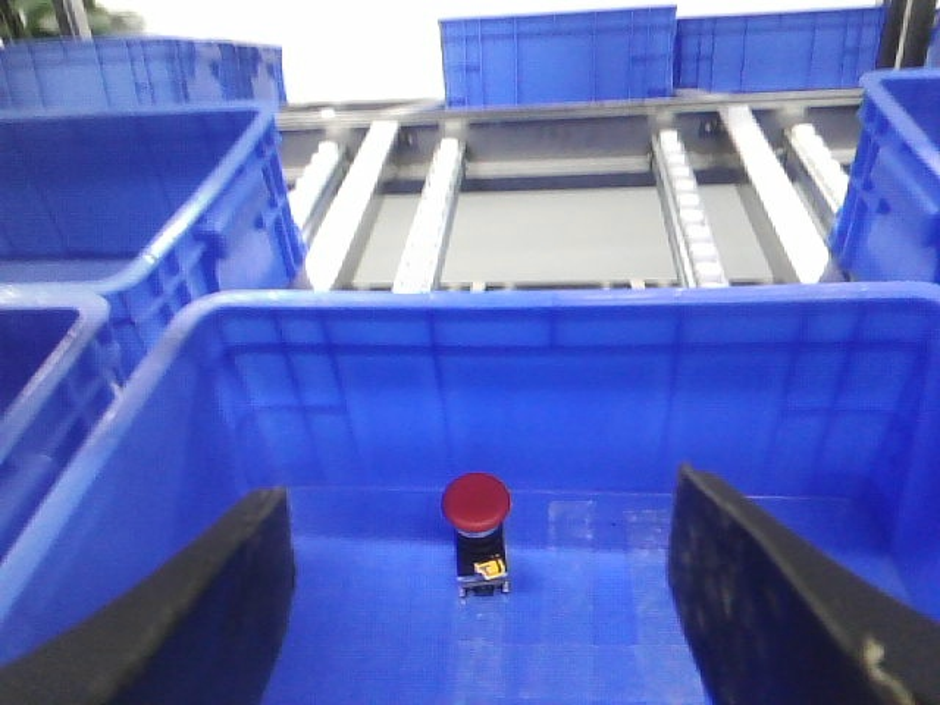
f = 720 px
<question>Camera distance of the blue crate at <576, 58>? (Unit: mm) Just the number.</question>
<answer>1274</answer>
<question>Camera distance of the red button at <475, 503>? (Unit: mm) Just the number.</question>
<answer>396</answer>
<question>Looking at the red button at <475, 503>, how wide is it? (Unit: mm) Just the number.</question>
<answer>37</answer>
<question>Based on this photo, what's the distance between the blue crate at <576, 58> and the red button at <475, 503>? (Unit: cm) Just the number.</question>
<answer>106.9</answer>
